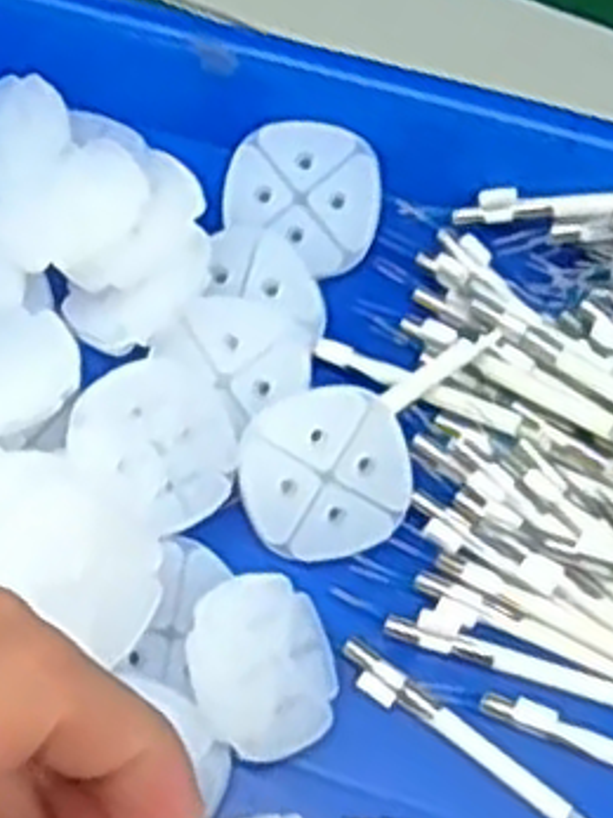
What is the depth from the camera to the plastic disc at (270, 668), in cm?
27.0
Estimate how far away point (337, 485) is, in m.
0.28
